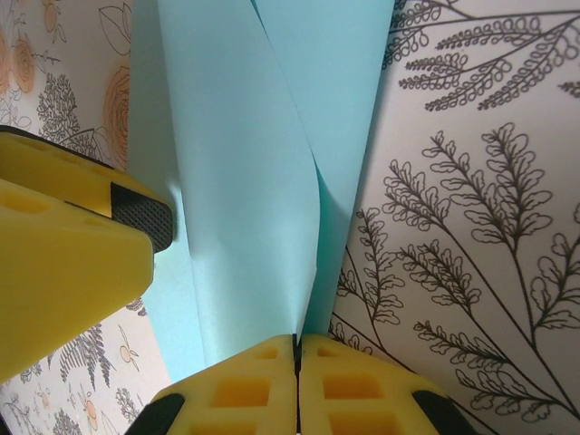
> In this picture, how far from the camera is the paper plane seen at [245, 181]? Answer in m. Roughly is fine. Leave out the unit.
0.10
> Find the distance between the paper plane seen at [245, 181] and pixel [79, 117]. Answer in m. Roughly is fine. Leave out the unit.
0.11
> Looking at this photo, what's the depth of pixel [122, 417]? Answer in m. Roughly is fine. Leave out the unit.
0.17
